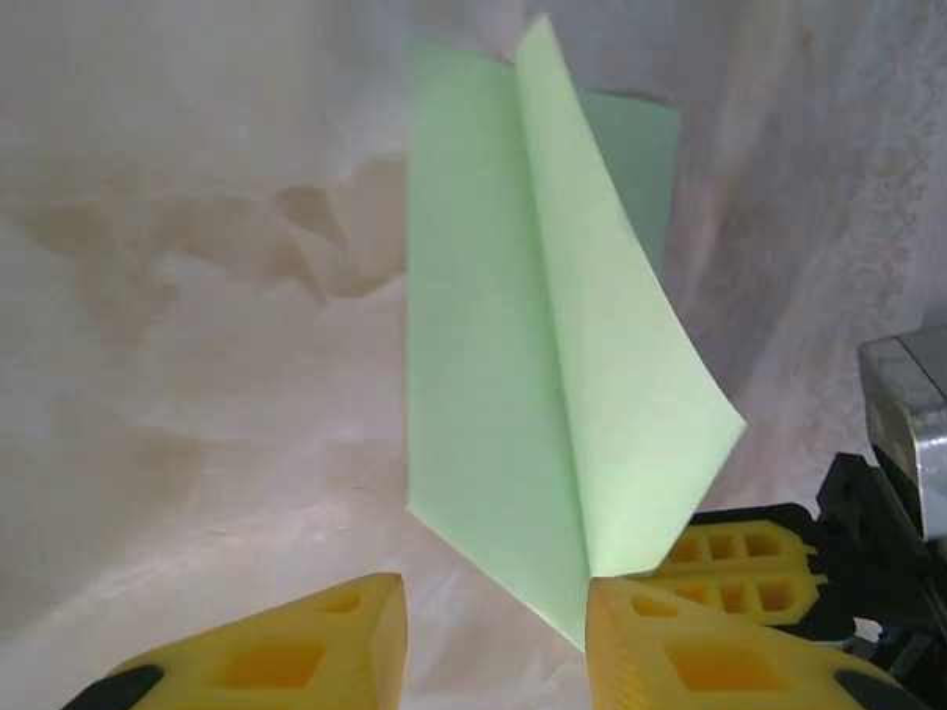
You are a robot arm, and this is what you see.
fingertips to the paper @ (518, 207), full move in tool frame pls 0.005 metres to the right, 0.045 metres up and 0.081 metres forward
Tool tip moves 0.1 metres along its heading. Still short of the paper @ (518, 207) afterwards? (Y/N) N
